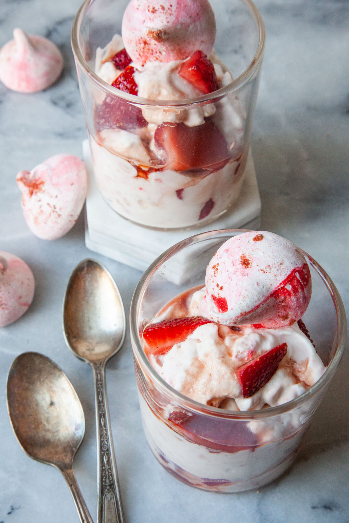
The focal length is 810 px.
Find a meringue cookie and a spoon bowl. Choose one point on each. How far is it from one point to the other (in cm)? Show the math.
Meringue cookie: pixel (257, 282), depth ≈ 31.4 cm
Spoon bowl: pixel (92, 312), depth ≈ 41.2 cm
Difference across the image ≈ 7.5 cm
Depth difference = 41.2 − 31.4 = 9.8 cm
Straight-line distance = √(difference across the image² + depth difference²) = √(7.5² + 9.8²) = 12.3 cm
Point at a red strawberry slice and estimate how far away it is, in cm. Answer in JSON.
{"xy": [192, 147], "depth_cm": 36.4}
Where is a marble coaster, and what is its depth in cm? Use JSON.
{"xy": [150, 240], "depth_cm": 42.0}
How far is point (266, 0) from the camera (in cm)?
54.4
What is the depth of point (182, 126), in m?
0.361
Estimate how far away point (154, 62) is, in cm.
38.1
